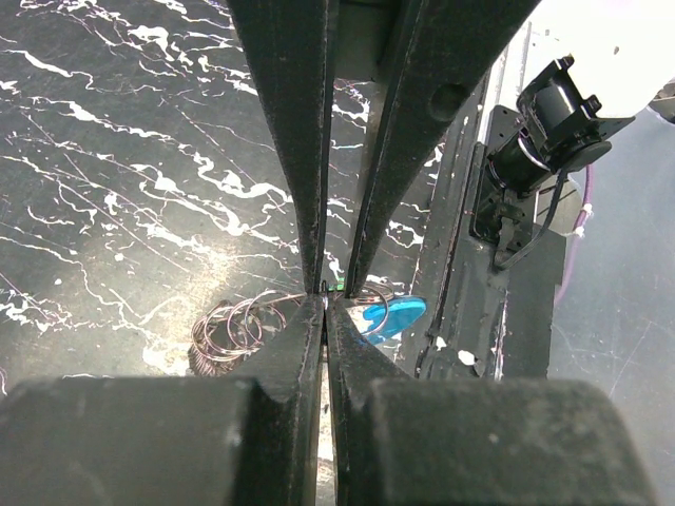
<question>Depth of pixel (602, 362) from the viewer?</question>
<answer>42.4 cm</answer>
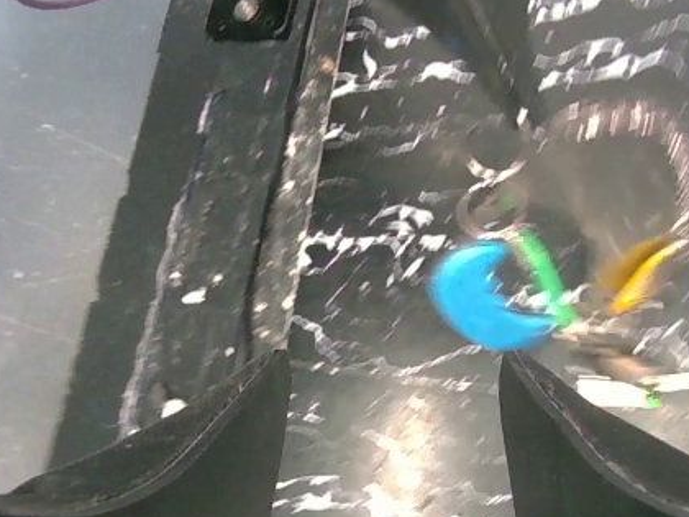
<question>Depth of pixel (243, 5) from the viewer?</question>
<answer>51.1 cm</answer>
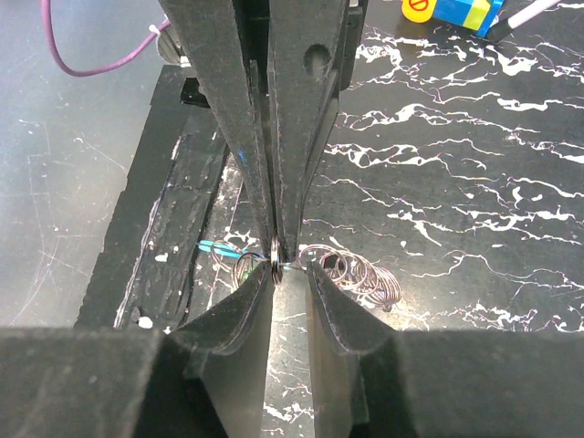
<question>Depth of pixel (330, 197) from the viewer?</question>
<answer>41.2 cm</answer>
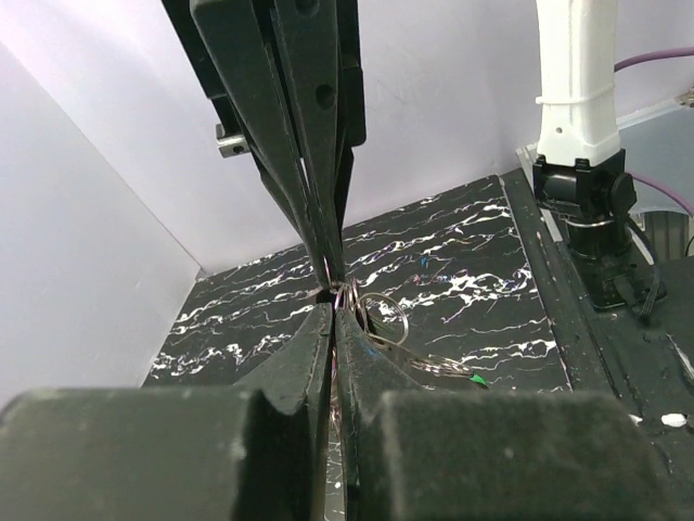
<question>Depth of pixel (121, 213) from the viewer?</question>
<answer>87.4 cm</answer>
